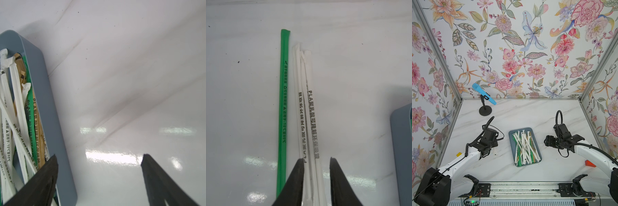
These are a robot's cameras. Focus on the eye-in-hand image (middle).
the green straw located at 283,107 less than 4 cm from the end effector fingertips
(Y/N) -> N
